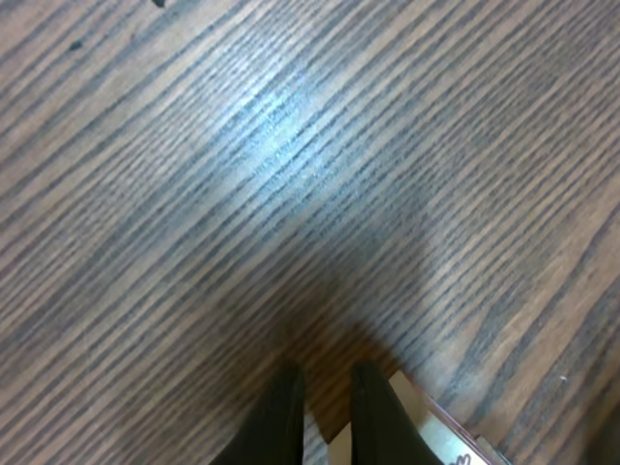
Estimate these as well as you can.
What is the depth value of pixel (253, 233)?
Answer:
11.8 cm
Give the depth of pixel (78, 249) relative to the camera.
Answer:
11.8 cm
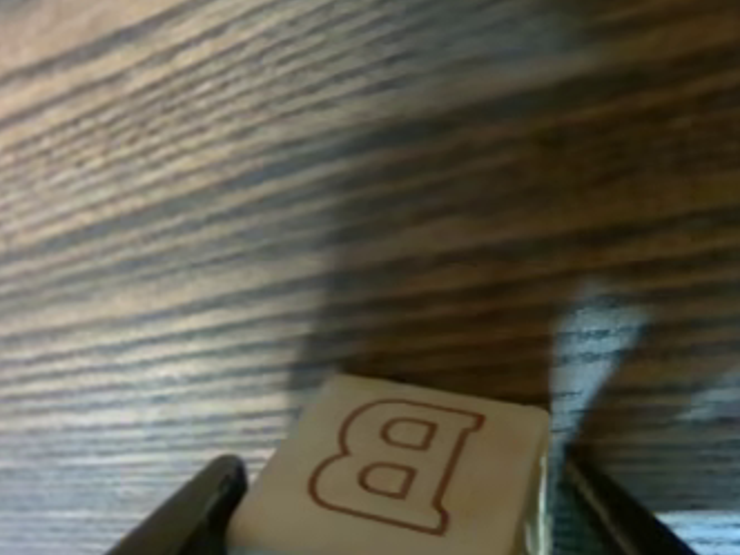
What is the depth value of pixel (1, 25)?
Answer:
9.9 cm
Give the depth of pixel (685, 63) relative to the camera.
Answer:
6.8 cm
